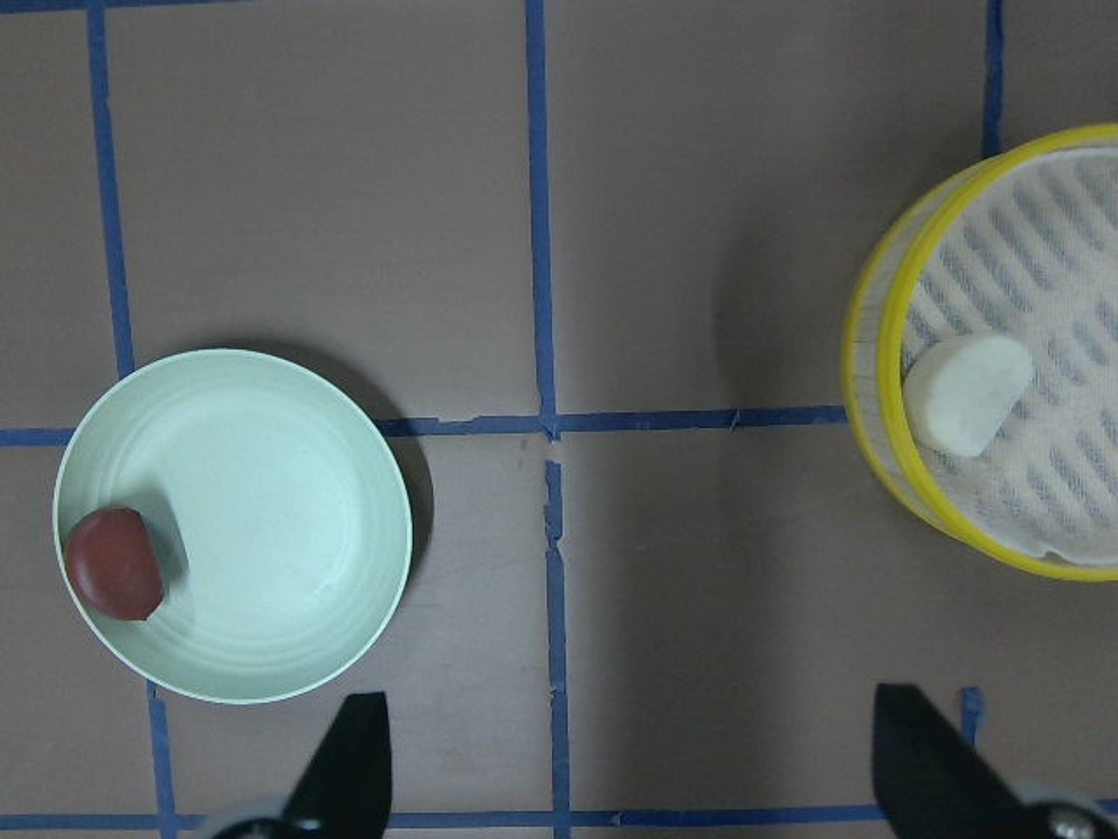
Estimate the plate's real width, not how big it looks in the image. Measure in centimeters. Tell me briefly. My estimate is 19.8 centimeters.
